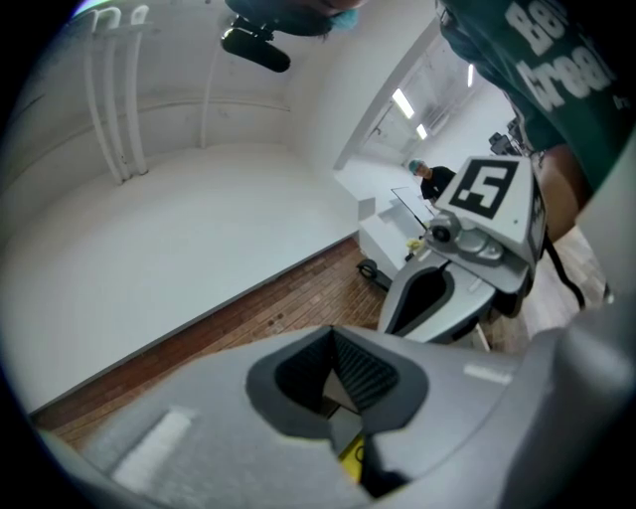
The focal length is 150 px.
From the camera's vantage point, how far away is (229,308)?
76.8 cm

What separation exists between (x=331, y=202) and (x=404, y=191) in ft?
5.977

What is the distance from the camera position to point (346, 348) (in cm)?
8.5

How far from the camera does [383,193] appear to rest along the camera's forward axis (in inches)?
93.64

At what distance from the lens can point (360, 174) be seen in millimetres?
2428

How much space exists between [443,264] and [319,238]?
1101 millimetres

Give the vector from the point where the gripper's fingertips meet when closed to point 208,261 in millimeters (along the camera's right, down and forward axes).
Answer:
(-670, 2, 613)

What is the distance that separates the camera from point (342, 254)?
1402 mm

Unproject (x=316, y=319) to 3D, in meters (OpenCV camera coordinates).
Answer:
(-0.057, 0.469, 0.984)

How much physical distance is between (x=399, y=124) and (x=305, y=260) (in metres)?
4.273

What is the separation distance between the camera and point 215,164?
3.544 ft

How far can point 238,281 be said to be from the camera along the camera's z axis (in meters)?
0.756

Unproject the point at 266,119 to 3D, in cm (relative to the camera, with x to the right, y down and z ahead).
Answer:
(-68.3, -156.4, 135.4)

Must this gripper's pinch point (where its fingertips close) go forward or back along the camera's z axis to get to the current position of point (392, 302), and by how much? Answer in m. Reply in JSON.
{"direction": "forward", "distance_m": 0.028}

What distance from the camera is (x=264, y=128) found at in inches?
56.81

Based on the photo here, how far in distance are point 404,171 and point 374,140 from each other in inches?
94.29

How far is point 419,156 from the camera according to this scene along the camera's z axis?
14.015 ft

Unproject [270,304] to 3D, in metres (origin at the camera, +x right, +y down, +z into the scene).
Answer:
(-0.346, 0.337, 0.899)

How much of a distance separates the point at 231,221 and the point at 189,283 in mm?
481

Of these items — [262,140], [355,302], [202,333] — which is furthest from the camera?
[262,140]

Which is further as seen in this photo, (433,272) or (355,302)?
(355,302)

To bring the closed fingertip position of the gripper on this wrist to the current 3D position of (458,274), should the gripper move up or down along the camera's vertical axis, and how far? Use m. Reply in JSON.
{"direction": "up", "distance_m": 0.035}

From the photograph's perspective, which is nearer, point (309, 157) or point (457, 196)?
point (457, 196)

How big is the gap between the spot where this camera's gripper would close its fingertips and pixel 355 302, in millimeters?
1169

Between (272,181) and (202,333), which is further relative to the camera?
(272,181)

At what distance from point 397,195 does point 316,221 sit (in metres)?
1.611

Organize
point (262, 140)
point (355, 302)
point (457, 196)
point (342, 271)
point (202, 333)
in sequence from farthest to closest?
point (262, 140), point (342, 271), point (355, 302), point (202, 333), point (457, 196)
